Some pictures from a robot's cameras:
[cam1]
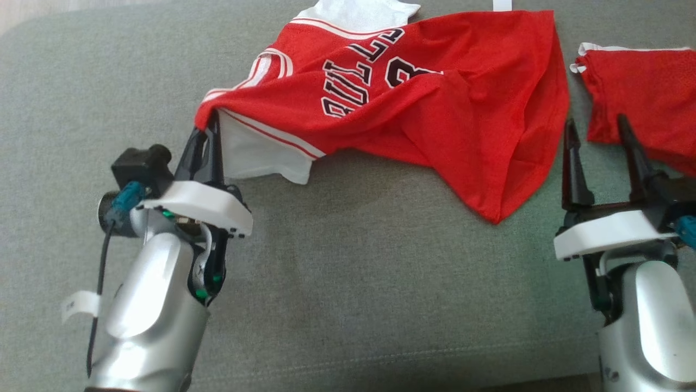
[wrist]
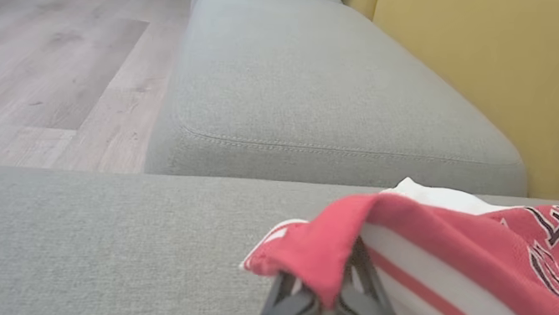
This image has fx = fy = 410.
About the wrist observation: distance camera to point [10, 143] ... 105.0 cm
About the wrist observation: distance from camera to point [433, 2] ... 106.3 cm
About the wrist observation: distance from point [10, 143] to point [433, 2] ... 110.2 cm
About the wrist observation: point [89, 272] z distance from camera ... 24.5 cm
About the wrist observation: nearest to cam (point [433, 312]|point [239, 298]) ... Point [433, 312]
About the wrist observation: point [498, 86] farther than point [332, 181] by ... 21.8 cm
